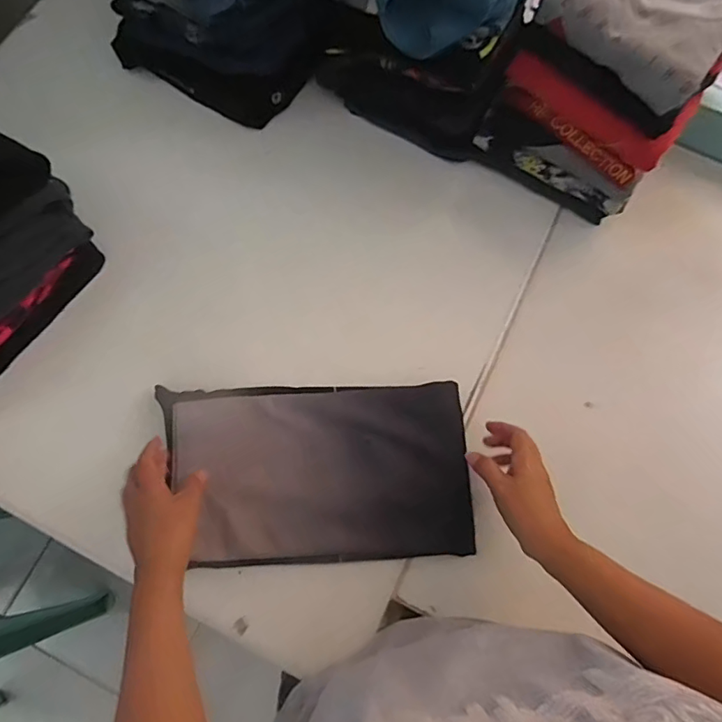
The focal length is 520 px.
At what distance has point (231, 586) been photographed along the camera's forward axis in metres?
0.525

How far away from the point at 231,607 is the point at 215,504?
0.108 m

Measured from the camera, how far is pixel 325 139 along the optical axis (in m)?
0.721

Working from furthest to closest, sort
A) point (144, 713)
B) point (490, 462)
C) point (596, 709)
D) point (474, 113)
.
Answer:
point (474, 113), point (490, 462), point (144, 713), point (596, 709)

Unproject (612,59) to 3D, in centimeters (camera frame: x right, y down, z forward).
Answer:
(24.6, -29.9, 53.3)

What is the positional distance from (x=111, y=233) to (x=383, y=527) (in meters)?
0.530

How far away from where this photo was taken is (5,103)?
0.636 meters

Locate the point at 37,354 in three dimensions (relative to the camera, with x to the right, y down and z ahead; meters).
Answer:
(-0.424, -0.008, 0.640)

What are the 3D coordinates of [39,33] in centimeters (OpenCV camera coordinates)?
(-43.1, -43.7, 65.3)

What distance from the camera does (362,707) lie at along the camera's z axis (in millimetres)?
312

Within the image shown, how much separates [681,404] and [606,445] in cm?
10.4

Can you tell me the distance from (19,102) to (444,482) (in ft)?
2.341

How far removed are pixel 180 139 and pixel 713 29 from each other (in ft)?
2.005

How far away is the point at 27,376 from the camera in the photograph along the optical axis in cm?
62.6

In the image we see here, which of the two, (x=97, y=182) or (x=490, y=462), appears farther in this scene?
(x=97, y=182)

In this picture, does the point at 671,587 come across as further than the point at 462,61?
Yes

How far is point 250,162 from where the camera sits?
0.724 meters

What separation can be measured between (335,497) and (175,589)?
0.183m

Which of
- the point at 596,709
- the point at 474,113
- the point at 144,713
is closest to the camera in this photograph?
the point at 596,709

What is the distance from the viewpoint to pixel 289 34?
24.13 inches

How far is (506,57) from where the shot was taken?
23.08 inches

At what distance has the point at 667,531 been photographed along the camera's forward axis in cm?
68.4

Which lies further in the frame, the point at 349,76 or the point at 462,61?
the point at 349,76
